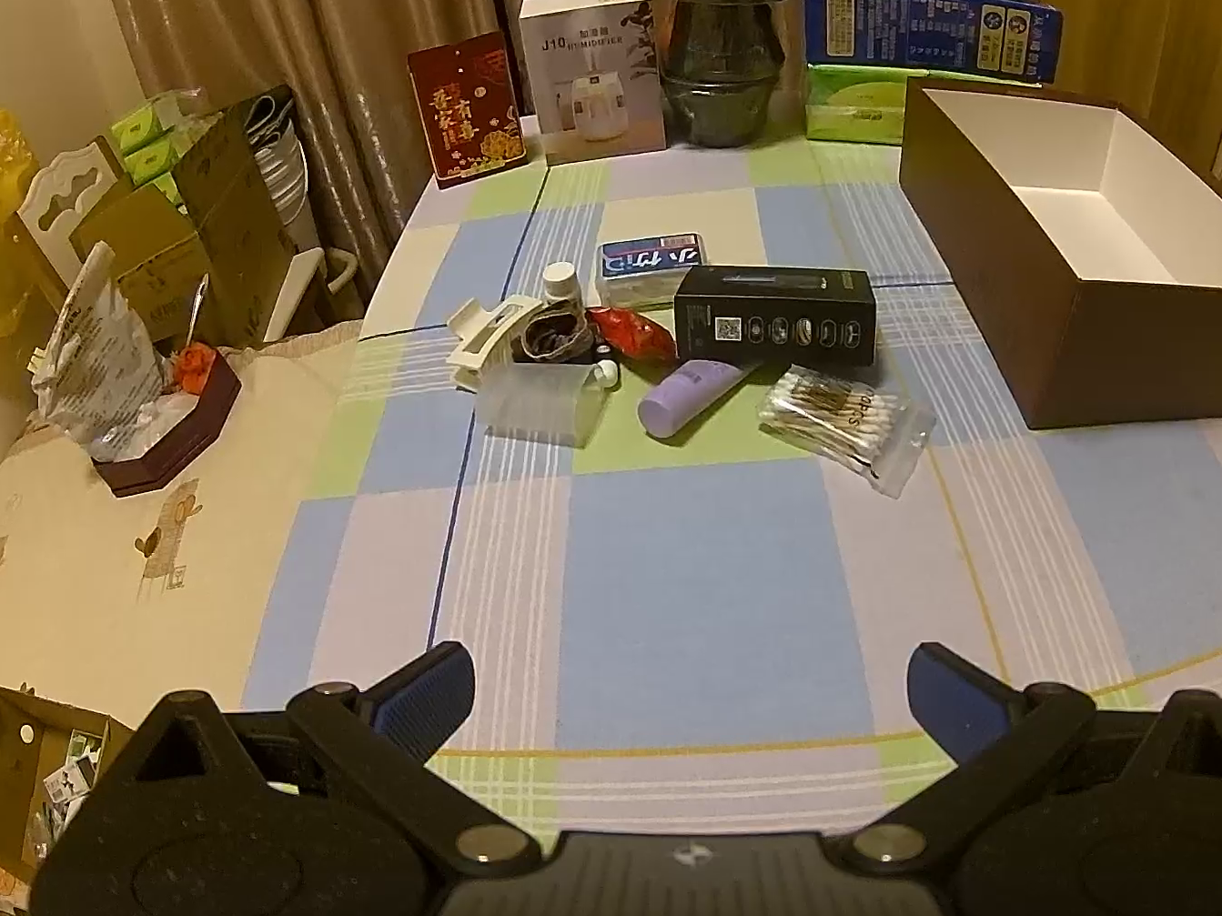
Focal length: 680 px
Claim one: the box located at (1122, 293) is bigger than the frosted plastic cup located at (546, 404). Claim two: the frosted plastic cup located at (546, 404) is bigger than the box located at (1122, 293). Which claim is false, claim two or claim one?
Claim two

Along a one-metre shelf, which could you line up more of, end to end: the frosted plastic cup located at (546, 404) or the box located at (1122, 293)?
The frosted plastic cup

